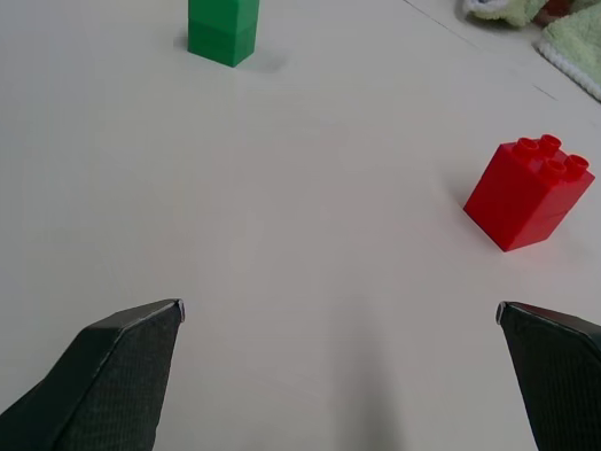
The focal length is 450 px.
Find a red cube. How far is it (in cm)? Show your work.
Pixel: (532, 183)
Endpoints: (489, 235), (560, 146)
Apparent span = sqrt((560 - 489)^2 + (235 - 146)^2) = 114 px
Physical span ≈ 5.0 cm
Distance = focal length * physical span / apparent span = 450 * 5.0 / 114 = 19.7 cm
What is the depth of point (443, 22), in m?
0.411
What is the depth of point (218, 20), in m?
0.249
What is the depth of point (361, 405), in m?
0.134
